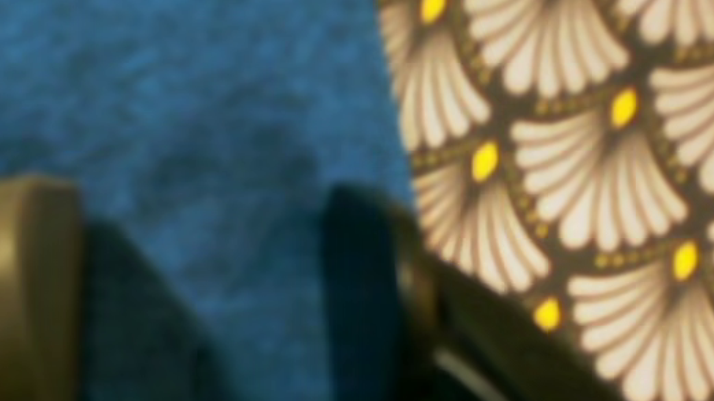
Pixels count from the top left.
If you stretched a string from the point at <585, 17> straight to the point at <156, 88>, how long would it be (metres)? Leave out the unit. 0.076
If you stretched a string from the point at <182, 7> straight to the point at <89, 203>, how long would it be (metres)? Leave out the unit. 0.037
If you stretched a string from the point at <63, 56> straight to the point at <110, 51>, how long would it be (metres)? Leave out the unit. 0.008
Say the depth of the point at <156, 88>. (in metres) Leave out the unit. 0.124
